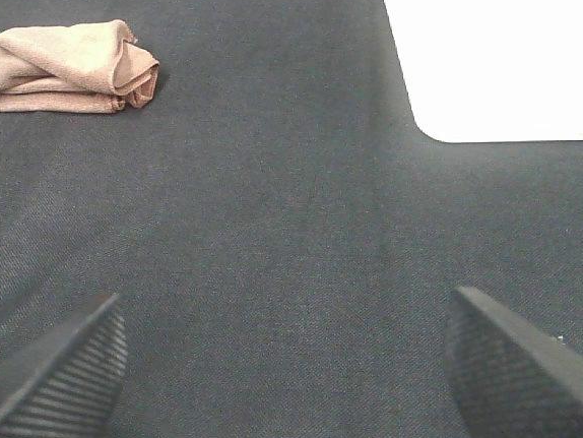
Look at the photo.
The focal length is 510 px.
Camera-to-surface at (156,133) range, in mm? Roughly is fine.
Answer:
The camera is 486 mm from the surface at (156,133).
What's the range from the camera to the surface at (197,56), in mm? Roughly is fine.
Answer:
I'd estimate 556 mm.
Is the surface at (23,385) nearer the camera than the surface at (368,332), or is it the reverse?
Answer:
I'd say the surface at (23,385).
